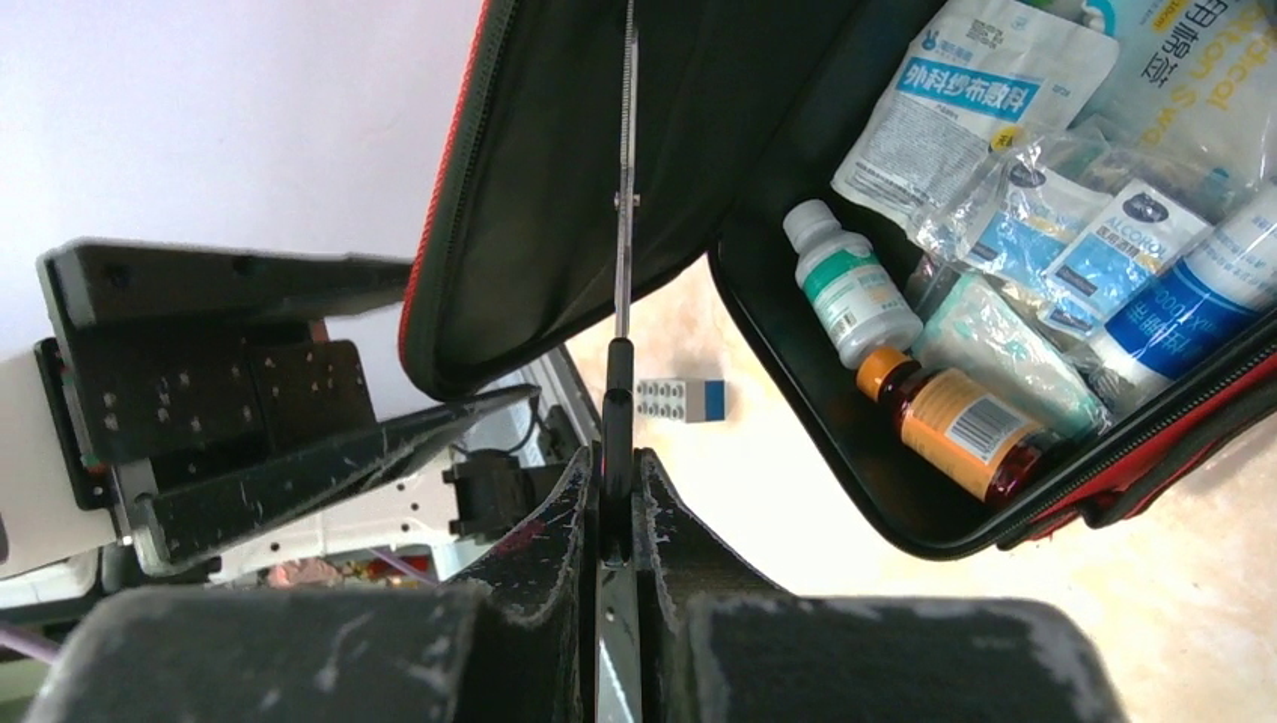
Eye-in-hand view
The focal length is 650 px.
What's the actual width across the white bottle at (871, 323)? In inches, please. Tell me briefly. Width-wise, the white bottle at (871, 323) comes in at 1.6 inches.
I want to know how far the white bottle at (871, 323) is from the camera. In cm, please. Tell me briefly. The depth of the white bottle at (871, 323) is 33.8 centimetres.
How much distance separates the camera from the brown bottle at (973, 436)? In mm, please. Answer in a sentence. The distance from the camera to the brown bottle at (973, 436) is 286 millimetres.
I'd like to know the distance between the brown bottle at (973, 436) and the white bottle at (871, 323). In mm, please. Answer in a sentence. The segment joining the brown bottle at (973, 436) and the white bottle at (871, 323) has a length of 79 millimetres.
